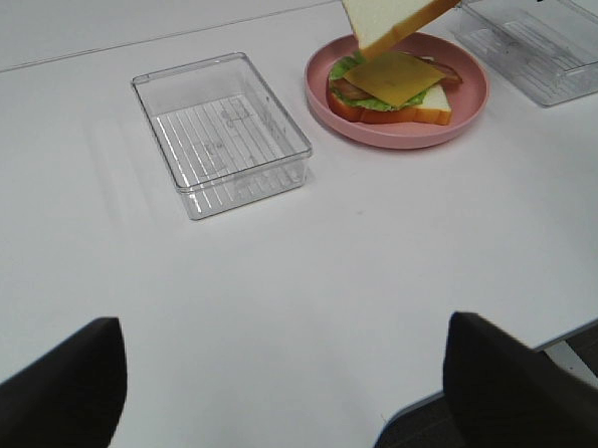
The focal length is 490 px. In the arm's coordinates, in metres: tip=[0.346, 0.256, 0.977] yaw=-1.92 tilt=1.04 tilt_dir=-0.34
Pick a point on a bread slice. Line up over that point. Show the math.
Bread slice: at (382, 22)
Going straight down, the gripper lands: below the picture
Error right in the picture ≈ 0.100 m
Error up in the picture ≈ 0.404 m
Picture right, in the arm's axes = (cos(yaw), sin(yaw)) = (cos(-1.92), sin(-1.92)) = (-0.342, -0.940)
Picture up, in the arm's axes = (-sin(yaw), cos(yaw)) = (0.940, -0.342)
Move = error right · picture right + error up · picture up = 0.100 · (-0.342, -0.940) + 0.404 · (0.940, -0.342) = (0.346, -0.232) m
Target = tip + move = (0.346, 0.256) + (0.346, -0.232) = (0.692, 0.024) m
Length of the move = √(0.346² + (-0.232)²) = 0.417 m
Lined up before the move (within 0.02 m)? 0.417 ≥ 0.02, so no
